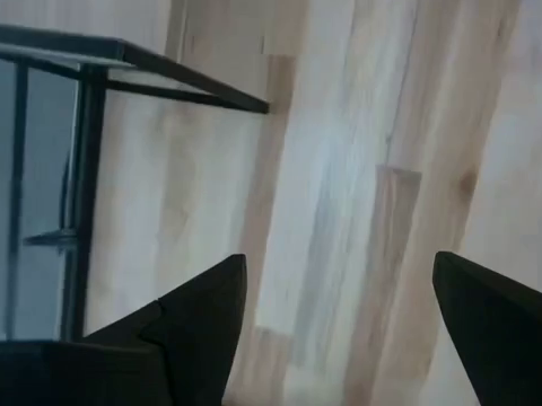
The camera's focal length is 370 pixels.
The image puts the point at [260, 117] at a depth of fourteen inches.
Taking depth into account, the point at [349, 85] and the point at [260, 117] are four inches apart.
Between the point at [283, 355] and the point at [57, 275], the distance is twelve inches.
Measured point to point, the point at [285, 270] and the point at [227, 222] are three inches apart.
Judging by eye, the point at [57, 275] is nineteen inches from the camera.
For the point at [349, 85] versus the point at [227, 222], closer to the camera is the point at [349, 85].
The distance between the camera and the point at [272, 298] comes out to fifteen inches.
